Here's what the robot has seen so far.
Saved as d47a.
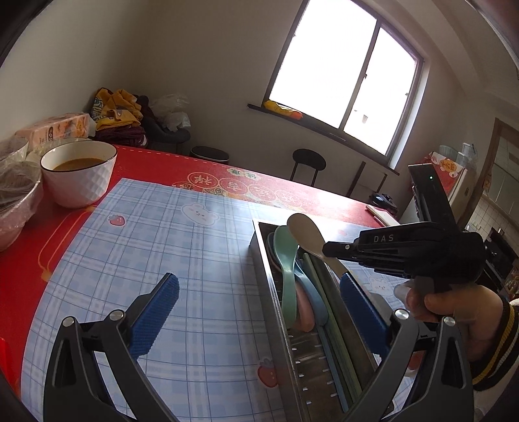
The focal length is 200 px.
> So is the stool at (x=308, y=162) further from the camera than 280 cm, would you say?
No.
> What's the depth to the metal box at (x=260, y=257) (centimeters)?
Depth: 24.2 cm.
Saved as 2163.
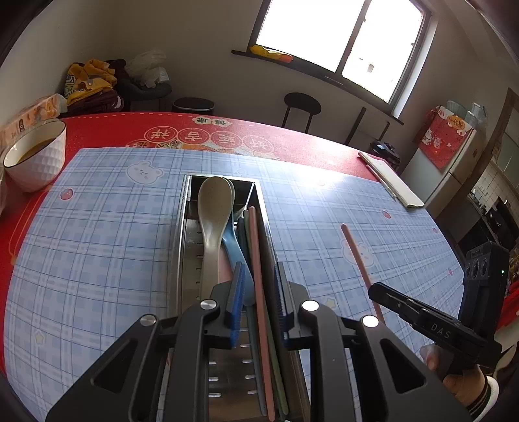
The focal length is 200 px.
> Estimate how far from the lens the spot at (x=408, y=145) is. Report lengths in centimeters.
That's 153.7 cm.
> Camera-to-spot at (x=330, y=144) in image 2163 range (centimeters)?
58.9 cm or so.
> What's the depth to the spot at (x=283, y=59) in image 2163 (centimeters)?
Close to 91.2 cm.
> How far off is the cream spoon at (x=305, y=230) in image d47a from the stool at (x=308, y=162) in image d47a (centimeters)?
Close to 115.6 cm.
